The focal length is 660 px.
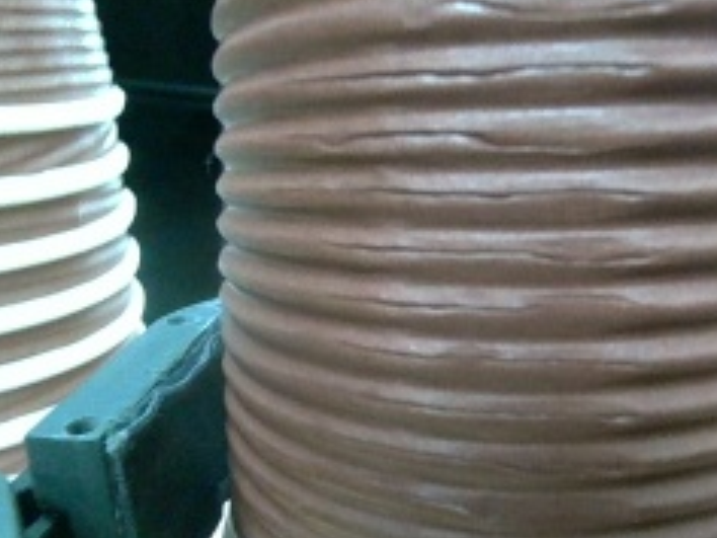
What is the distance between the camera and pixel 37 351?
16.5 centimetres

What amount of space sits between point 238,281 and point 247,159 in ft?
0.039

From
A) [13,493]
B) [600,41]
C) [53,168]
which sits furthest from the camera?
[53,168]

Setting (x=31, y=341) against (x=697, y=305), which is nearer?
(x=697, y=305)

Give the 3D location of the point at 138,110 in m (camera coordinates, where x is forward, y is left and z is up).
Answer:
(1.447, 0.439, 0.321)

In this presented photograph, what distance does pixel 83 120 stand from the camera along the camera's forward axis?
16.3 centimetres

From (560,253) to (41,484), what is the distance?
5.4 cm

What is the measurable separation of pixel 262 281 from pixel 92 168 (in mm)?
120

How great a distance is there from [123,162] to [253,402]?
13.3 cm

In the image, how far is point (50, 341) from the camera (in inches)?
6.55

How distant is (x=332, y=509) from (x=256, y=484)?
0.011m

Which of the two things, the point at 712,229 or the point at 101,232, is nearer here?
the point at 712,229

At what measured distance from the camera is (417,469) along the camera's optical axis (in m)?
0.055

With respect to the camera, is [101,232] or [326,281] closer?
[326,281]

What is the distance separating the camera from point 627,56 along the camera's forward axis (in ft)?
0.151

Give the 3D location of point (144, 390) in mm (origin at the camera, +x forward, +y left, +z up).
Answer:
(74, 22, -13)

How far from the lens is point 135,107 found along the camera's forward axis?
1.443 meters

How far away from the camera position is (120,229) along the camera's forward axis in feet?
0.592

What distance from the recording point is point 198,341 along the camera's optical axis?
0.084 meters

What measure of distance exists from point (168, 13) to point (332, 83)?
1445 millimetres

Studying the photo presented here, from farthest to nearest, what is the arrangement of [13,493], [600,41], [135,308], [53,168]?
[135,308] > [53,168] > [13,493] > [600,41]

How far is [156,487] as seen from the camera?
0.234ft

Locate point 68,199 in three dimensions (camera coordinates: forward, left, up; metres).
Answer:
(0.163, 0.065, 0.016)
